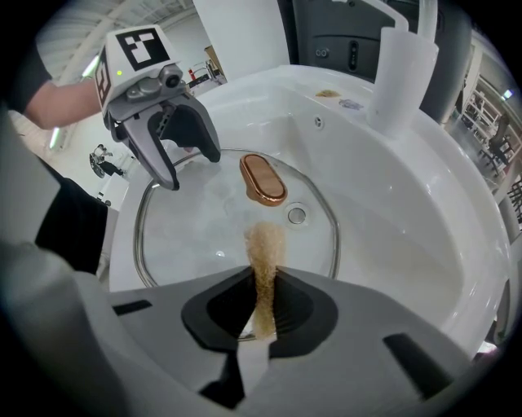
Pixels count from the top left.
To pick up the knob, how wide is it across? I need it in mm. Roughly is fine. Looks like 39 mm.
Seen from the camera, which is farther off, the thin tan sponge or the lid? The lid, it's more distant.
